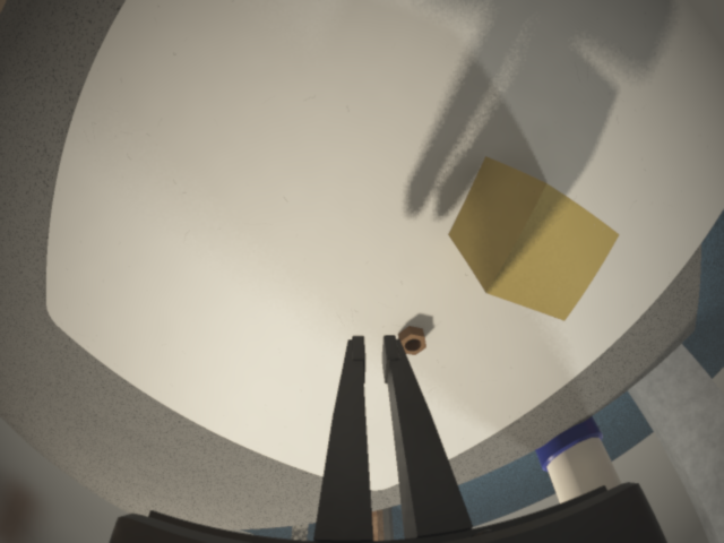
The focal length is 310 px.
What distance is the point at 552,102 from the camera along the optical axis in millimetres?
121

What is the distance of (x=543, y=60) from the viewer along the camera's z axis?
0.111m

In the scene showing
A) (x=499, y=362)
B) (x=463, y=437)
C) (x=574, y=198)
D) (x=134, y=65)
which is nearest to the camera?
(x=134, y=65)

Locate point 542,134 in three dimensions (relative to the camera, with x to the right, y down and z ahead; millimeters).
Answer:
(93, -71, 130)

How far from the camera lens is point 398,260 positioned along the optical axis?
0.165 meters

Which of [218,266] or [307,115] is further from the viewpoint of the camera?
[218,266]

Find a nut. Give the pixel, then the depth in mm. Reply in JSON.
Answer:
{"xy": [413, 345], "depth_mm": 190}

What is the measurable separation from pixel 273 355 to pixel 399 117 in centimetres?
16.5

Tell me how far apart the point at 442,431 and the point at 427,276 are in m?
0.168

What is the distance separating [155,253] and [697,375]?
2.294m

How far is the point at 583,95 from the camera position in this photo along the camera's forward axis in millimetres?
117

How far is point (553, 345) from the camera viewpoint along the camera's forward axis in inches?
7.93

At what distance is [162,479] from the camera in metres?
0.358

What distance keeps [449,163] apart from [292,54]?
0.296 ft

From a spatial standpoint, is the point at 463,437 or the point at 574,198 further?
the point at 463,437

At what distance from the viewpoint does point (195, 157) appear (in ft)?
0.441

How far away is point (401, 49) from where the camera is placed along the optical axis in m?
0.113

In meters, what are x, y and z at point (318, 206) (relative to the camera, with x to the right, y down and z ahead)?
(-0.022, -0.032, 0.150)

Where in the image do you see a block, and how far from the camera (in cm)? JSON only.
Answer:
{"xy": [529, 240], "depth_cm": 9.8}
